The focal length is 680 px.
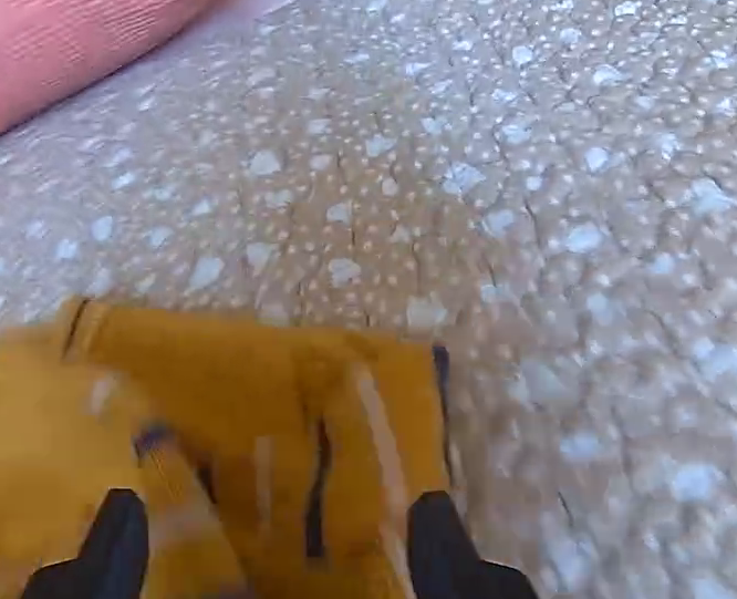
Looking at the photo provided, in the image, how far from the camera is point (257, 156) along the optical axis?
340 mm

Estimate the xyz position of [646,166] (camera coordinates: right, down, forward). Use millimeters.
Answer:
(113, -53, 254)

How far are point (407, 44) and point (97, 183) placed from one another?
19.7cm

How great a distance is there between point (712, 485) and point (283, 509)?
0.408ft

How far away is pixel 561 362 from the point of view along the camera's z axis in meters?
0.214

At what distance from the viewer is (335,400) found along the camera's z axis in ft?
0.676

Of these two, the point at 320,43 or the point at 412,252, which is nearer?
the point at 412,252

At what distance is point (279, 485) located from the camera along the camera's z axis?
195 mm

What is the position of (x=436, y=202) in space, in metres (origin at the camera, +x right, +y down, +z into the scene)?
(0.029, -0.040, 0.280)

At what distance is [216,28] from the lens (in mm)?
483

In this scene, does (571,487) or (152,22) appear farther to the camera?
(152,22)

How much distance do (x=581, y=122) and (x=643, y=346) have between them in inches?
4.67

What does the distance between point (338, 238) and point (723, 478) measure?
7.01 inches

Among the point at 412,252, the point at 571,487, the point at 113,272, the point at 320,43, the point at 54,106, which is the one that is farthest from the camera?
the point at 54,106

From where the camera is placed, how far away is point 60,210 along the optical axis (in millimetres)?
372

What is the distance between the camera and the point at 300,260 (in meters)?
0.284

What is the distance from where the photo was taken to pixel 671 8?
0.320 meters

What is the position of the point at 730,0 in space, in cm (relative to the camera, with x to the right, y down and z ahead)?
(20.5, -16.4, 31.1)

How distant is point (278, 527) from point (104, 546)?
0.332ft

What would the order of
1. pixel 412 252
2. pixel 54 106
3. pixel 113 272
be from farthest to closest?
pixel 54 106 → pixel 113 272 → pixel 412 252

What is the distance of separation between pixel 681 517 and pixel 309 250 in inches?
7.14

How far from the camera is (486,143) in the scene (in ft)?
0.958
